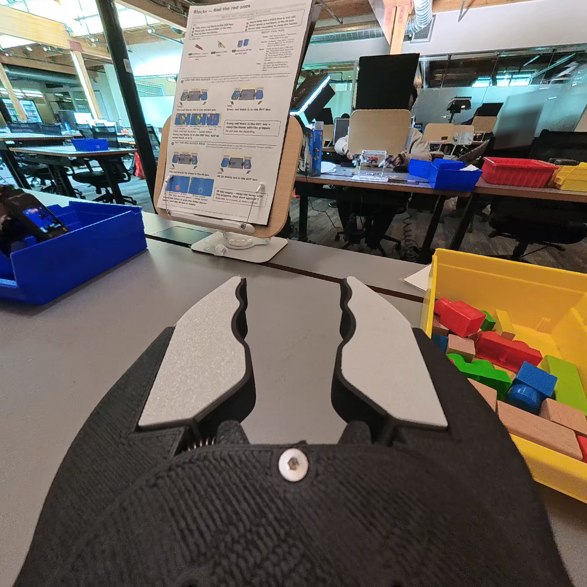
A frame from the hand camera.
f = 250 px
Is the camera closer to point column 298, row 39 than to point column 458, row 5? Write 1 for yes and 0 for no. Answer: 1
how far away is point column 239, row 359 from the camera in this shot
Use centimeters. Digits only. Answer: 7.8
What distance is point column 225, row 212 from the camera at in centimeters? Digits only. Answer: 51.4
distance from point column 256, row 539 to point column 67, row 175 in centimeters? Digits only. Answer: 464.7
